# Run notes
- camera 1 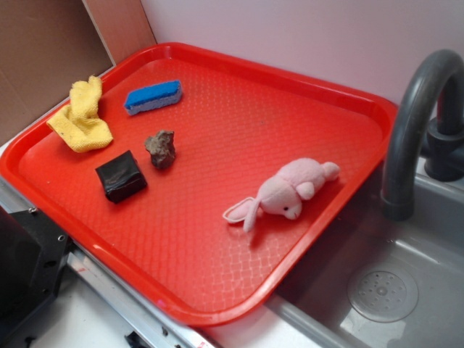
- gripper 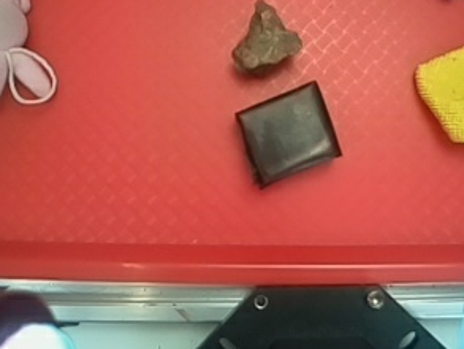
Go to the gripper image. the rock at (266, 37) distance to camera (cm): 26
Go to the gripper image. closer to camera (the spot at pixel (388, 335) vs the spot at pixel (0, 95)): spot at pixel (388, 335)
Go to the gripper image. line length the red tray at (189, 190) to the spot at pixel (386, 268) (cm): 11
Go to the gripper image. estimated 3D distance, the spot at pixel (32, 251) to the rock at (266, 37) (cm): 17
